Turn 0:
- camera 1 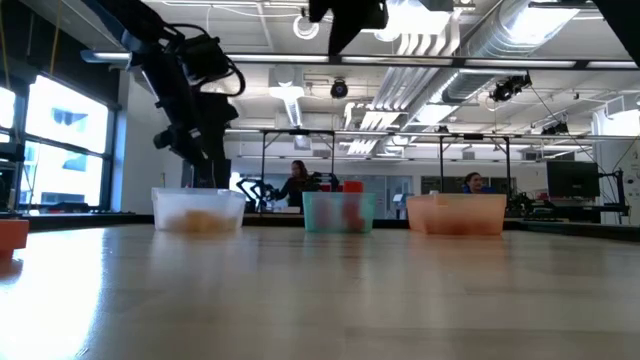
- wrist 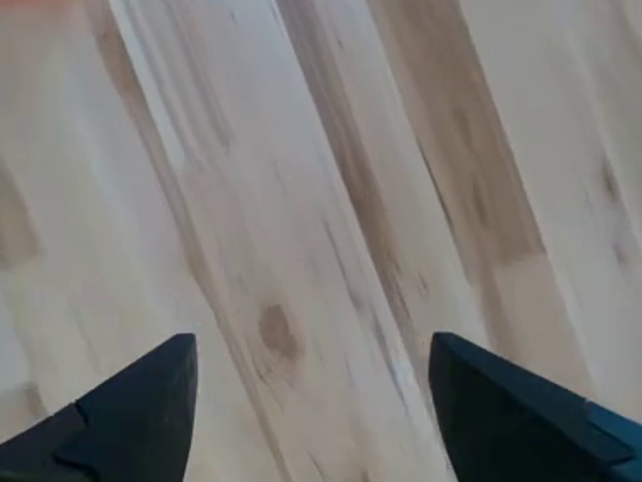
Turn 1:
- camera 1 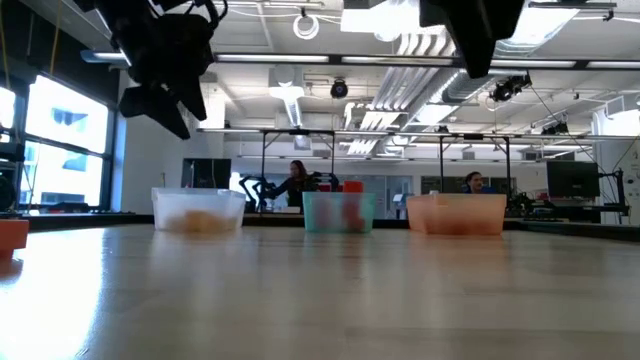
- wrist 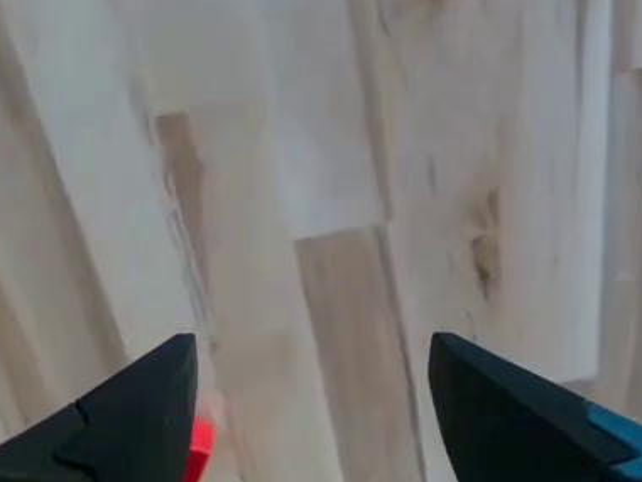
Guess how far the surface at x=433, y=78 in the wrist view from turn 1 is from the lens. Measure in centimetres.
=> From the lens, the surface at x=433, y=78 in the wrist view from turn 1 is about 21.8 centimetres away.
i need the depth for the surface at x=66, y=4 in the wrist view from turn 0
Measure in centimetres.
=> Looking through the camera, the surface at x=66, y=4 in the wrist view from turn 0 is about 30.7 centimetres away.
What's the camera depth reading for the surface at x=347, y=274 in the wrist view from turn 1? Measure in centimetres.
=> Relative to the camera, the surface at x=347, y=274 in the wrist view from turn 1 sits at a depth of 24.6 centimetres.
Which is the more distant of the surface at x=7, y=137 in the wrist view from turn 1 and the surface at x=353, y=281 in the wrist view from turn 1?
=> Between the surface at x=7, y=137 in the wrist view from turn 1 and the surface at x=353, y=281 in the wrist view from turn 1, the object deeper in the scene is the surface at x=353, y=281 in the wrist view from turn 1.
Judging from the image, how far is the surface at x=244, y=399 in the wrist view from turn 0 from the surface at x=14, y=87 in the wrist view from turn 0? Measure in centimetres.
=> The 3D distance between the surface at x=244, y=399 in the wrist view from turn 0 and the surface at x=14, y=87 in the wrist view from turn 0 comes to 23.0 centimetres.
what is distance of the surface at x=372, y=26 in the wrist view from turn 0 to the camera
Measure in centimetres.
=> The depth of the surface at x=372, y=26 in the wrist view from turn 0 is 30.2 centimetres.
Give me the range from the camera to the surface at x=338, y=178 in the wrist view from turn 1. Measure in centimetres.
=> Relative to the camera, the surface at x=338, y=178 in the wrist view from turn 1 sits at a depth of 22.9 centimetres.
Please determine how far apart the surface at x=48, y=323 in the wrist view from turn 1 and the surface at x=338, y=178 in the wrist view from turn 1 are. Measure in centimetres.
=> The distance separating the surface at x=48, y=323 in the wrist view from turn 1 and the surface at x=338, y=178 in the wrist view from turn 1 is roughly 14.7 centimetres.
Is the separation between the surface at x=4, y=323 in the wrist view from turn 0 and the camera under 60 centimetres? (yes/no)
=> Yes
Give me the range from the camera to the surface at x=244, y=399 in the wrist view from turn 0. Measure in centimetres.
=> The camera is separated from the surface at x=244, y=399 in the wrist view from turn 0 by 31.8 centimetres.
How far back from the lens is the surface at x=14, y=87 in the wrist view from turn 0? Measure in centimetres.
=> The surface at x=14, y=87 in the wrist view from turn 0 appears at a camera distance of 31.1 centimetres.
